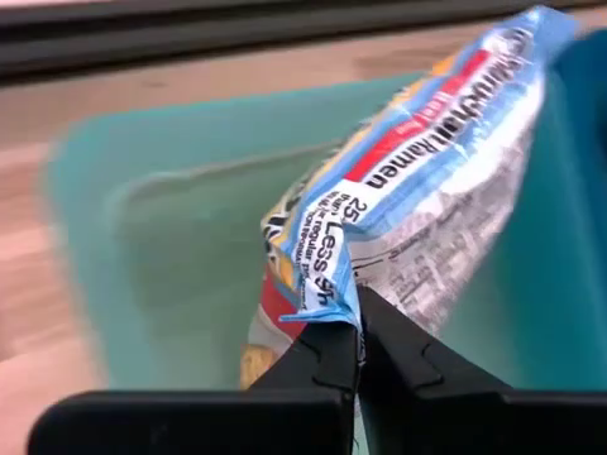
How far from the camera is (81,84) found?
161mm

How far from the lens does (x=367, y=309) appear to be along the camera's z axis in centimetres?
9.0

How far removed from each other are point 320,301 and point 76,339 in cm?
11.8

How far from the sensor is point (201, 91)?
0.578ft

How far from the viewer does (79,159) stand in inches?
6.28

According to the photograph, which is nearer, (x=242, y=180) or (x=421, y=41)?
(x=242, y=180)

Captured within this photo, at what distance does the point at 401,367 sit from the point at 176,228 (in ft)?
0.420

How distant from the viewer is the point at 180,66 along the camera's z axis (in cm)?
17.3

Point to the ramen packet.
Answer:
(414,201)

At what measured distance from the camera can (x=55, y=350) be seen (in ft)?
0.505

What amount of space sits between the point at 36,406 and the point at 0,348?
0.081 ft

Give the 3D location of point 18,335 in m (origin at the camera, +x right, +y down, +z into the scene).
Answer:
(-0.104, 0.039, 0.150)

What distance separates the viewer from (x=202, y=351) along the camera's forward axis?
17.2cm

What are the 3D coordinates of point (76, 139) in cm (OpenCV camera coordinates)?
(-8.7, -3.4, 16.0)

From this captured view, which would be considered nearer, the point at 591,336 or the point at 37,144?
the point at 37,144

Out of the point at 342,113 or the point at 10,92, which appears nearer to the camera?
the point at 10,92

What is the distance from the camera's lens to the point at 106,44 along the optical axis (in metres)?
0.154

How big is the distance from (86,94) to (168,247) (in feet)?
0.221
